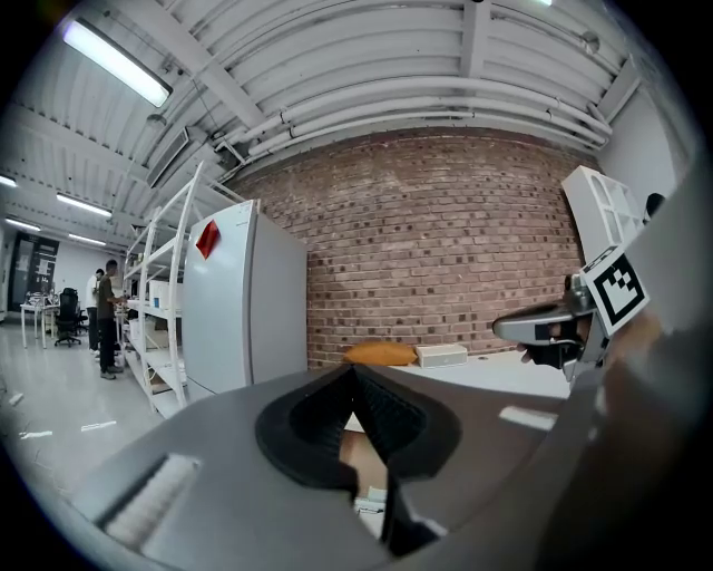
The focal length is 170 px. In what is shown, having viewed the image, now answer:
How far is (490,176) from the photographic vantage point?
0.93m

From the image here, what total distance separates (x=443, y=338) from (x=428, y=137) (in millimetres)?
1579

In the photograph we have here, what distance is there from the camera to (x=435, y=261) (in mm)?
983

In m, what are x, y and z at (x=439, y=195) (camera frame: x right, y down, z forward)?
(0.592, -0.621, 1.016)

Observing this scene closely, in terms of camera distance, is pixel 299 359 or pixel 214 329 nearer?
pixel 214 329

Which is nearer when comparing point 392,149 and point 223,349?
point 223,349

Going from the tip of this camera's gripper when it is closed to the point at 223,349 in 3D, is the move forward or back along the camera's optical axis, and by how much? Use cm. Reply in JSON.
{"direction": "forward", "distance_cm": 44.3}

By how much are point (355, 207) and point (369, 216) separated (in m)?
0.13

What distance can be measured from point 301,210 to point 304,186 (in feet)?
0.78

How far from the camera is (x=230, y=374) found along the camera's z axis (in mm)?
535

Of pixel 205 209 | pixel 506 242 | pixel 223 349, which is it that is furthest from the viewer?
pixel 205 209

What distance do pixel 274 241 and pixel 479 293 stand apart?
1204 millimetres

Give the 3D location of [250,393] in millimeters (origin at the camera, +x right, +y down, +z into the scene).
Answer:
(-49, 51, 63)

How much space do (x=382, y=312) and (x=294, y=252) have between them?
650 millimetres

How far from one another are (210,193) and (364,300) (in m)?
1.34

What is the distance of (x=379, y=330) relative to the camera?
102.0cm

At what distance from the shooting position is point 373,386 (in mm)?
85

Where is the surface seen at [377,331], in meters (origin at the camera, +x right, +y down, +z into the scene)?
(0.142, 0.295, 1.023)

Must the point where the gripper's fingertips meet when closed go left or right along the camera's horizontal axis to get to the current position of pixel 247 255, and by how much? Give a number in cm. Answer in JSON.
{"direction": "left", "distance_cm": 43.0}

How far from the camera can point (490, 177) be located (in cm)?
93.0

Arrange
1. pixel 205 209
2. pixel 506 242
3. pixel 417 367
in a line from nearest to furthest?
pixel 417 367, pixel 506 242, pixel 205 209

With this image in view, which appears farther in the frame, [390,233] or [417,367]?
[390,233]

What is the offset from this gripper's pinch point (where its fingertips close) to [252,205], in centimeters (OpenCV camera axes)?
(-43.5, -38.5, 49.2)

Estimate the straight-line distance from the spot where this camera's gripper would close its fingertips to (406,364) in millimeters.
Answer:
835

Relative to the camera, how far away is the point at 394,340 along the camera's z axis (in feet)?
3.25

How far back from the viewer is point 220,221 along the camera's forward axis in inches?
24.86

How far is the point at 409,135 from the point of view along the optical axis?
3.683ft
